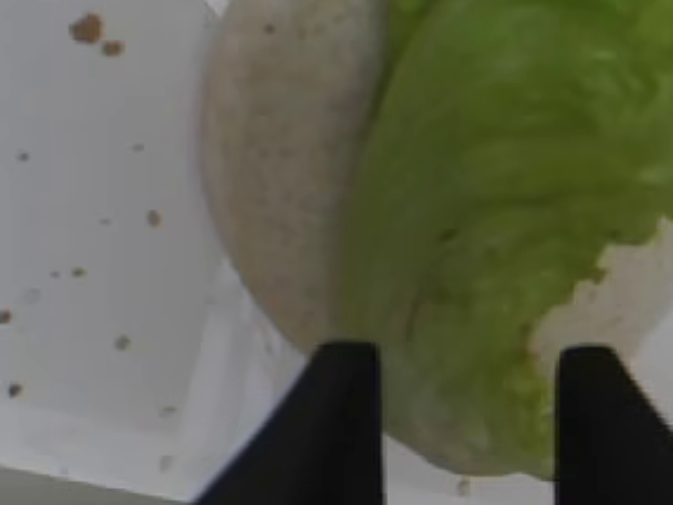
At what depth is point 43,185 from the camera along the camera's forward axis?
0.18 m

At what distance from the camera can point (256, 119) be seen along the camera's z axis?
0.541 feet

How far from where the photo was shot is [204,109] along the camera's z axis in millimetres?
169

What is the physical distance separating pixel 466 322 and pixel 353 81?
0.124ft

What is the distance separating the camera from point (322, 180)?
0.17 metres

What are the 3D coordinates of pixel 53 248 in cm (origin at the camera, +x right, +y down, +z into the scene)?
(-4.4, -0.1, 18.9)

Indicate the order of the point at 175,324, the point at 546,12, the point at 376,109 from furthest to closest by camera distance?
the point at 175,324 → the point at 376,109 → the point at 546,12

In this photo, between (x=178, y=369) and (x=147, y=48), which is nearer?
(x=147, y=48)

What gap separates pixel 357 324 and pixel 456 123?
3.8 cm

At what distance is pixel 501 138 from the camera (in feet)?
0.47

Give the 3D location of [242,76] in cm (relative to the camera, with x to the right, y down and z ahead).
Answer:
(-1.3, -2.5, 16.2)

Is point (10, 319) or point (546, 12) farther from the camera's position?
point (10, 319)

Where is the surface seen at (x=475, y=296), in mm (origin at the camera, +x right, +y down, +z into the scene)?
(19, 6, 162)

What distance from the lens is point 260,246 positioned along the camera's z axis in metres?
0.17

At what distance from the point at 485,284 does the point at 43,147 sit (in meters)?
0.07

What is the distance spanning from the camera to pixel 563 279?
0.529ft

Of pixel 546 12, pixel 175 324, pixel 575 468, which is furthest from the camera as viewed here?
pixel 175 324

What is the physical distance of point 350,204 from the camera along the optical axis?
0.542 feet

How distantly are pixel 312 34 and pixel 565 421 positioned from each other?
7.2cm

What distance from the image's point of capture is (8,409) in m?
0.20

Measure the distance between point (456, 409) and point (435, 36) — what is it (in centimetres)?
6.0

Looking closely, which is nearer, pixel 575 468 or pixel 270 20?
pixel 575 468
